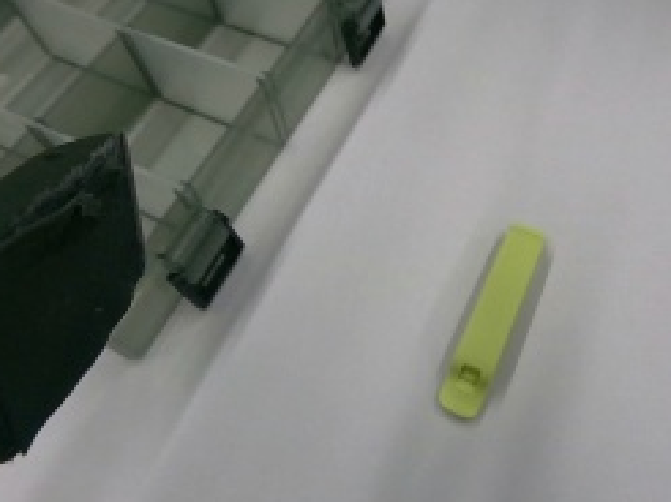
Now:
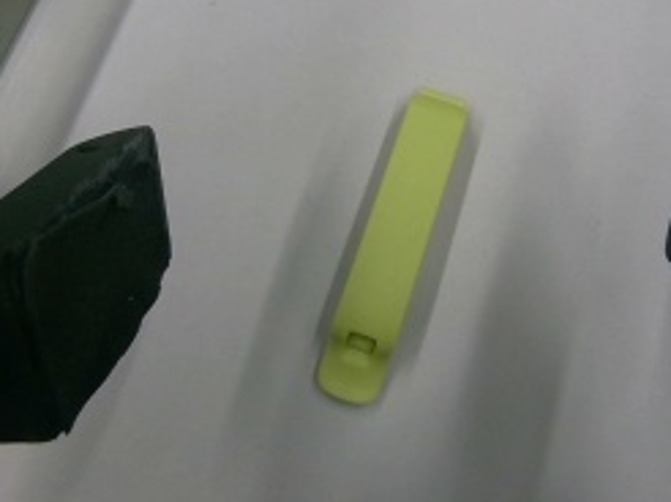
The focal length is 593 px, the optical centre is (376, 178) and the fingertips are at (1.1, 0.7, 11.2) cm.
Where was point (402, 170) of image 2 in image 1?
[501, 268]
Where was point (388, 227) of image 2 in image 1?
[491, 301]
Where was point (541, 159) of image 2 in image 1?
[594, 275]
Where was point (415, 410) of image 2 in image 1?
[503, 429]
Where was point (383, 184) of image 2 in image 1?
[488, 279]
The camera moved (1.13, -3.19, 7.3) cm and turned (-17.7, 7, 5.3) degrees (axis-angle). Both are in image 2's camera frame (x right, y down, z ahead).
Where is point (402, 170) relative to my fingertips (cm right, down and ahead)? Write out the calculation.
Match in image 1: (501, 268)
Lens distortion: small
With the camera's turn undone = (501, 268) rotated by (17.7, -7, -5.3) degrees = (426, 75)
Disparity in y = 75 − 170 = -95 px
Pixels from centre = 75 − 178 = -103 px
Depth = (focal length × move down − pixels from centre × move ahead) ÷ disparity = (593 × (-3.19) − (-103) × 7.3) ÷ (-95) = (-1891.67 − (-751.9)) ÷ (-95) = -1139.77 ÷ (-95) = 12.0 cm
Right of the camera = (x − centre x) × depth ÷ focal length = (402 − 376) × 12.0 ÷ 593 = 0.5 cm
Down from the camera = (y − centre y) × depth ÷ focal length = (170 − 178) × 12.0 ÷ 593 = -0.2 cm
Offset = (right, down, depth) − fingertips = (0.5, -0.2, 12.0) − (1.1, 0.7, 11.2) = (-0.6, -0.9, 0.8) cm
Between the fingers? maybe
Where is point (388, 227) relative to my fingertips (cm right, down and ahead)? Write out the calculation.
Match in image 1: (491, 301)
Lens distortion: small
With the camera's turn undone = (491, 301) rotated by (17.7, -7, -5.3) degrees = (418, 108)
Disparity in y = 108 − 227 = -119 px
Pixels from centre = 108 − 178 = -70 px
Depth = (focal length × move down − pixels from centre × move ahead) ÷ disparity = (593 × (-3.19) − (-70) × 7.3) ÷ (-119) = (-1891.67 − (-511)) ÷ (-119) = -1380.67 ÷ (-119) = 11.6 cm
Right of the camera = (x − centre x) × depth ÷ focal length = (388 − 376) × 11.6 ÷ 593 = 0.2 cm
Down from the camera = (y − centre y) × depth ÷ focal length = (227 − 178) × 11.6 ÷ 593 = 1.0 cm
Offset = (right, down, depth) − fingertips = (0.2, 1.0, 11.6) − (1.1, 0.7, 11.2) = (-0.9, 0.3, 0.4) cm
Between the fingers? yes
